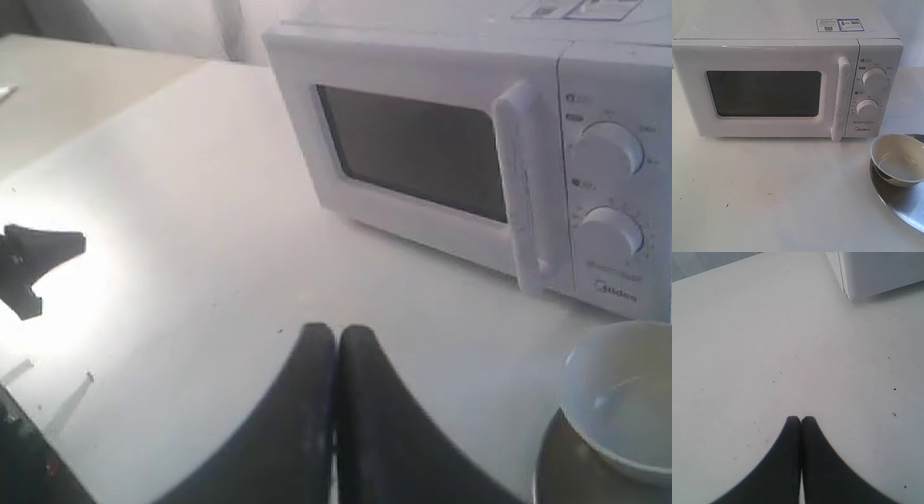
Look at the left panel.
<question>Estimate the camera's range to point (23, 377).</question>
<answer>Roughly 71.2 centimeters from the viewpoint.</answer>
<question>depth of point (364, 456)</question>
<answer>Close to 7.7 centimeters.</answer>
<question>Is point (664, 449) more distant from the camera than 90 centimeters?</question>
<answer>no</answer>
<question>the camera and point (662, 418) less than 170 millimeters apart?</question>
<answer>no</answer>
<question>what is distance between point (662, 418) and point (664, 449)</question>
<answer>Close to 2.3 centimeters.</answer>
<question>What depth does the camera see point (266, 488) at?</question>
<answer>Roughly 6.8 centimeters.</answer>
